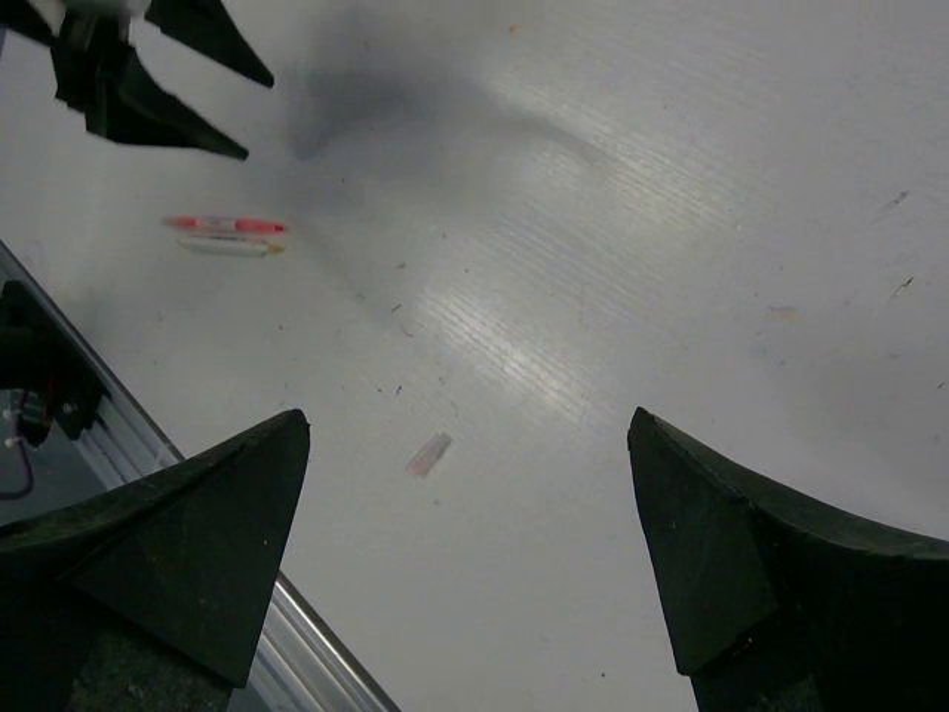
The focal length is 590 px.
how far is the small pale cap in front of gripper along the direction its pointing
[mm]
103 mm.
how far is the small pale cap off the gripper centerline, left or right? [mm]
Left: 32 mm.
